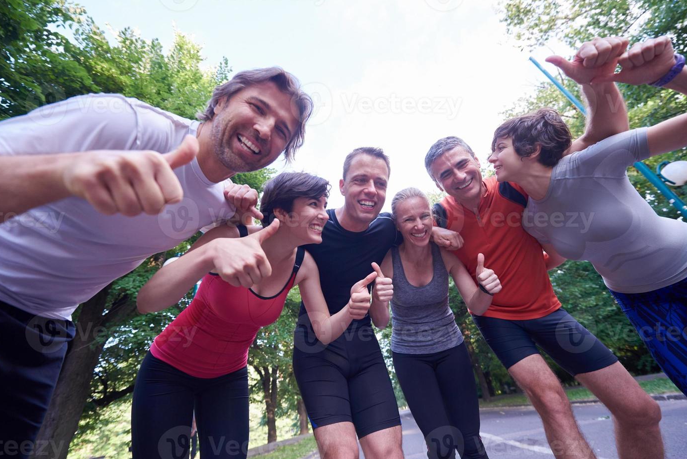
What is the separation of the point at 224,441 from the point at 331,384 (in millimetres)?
768

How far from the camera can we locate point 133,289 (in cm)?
850

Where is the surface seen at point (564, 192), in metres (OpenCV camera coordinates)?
(1.45, -0.24, 2.44)

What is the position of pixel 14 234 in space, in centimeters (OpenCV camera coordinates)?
(-137, 2, 155)

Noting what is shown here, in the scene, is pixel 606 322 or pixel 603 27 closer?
pixel 603 27

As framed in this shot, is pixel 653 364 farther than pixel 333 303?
Yes

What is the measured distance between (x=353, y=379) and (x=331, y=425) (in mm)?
403

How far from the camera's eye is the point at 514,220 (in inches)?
115

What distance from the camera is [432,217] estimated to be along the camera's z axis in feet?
10.6

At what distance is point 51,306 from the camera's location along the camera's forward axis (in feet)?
5.65

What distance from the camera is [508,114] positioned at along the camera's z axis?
16314 mm

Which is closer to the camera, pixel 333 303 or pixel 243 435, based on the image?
pixel 243 435

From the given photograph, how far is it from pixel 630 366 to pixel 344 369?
19501 millimetres

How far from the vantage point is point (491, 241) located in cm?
293

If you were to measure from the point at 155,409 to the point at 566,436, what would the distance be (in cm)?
253

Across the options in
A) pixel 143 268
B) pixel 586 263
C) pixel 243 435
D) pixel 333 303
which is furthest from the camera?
pixel 586 263

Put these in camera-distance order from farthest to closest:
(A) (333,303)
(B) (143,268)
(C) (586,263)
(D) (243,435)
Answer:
1. (C) (586,263)
2. (B) (143,268)
3. (A) (333,303)
4. (D) (243,435)

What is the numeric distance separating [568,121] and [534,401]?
575 inches

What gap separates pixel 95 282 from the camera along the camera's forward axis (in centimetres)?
185

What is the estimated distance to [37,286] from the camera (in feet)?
5.31

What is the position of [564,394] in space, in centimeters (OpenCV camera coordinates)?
(144, 107, 240)

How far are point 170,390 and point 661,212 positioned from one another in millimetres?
13747

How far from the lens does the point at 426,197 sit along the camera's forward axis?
3075 mm
